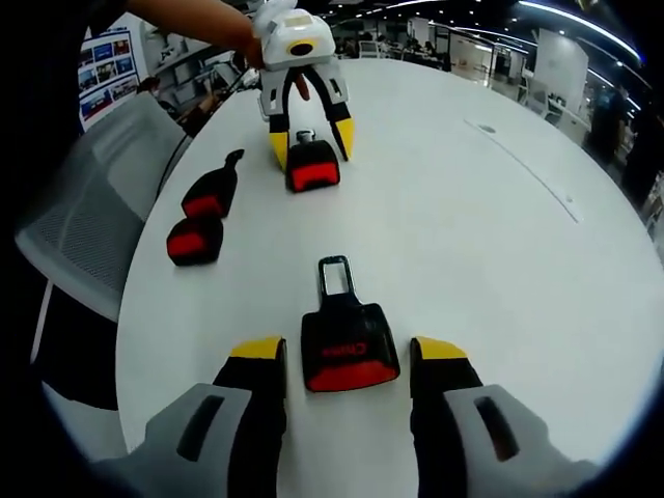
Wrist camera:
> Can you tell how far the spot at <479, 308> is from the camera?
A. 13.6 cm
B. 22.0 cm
A
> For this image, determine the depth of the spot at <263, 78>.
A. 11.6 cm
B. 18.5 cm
B
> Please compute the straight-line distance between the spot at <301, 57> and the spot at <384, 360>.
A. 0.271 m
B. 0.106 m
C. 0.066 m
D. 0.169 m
A
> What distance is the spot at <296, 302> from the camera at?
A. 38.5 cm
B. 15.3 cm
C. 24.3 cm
B
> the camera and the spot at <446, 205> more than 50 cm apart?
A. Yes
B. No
B
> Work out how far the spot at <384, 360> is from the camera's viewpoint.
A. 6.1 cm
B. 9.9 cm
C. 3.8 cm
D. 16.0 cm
B
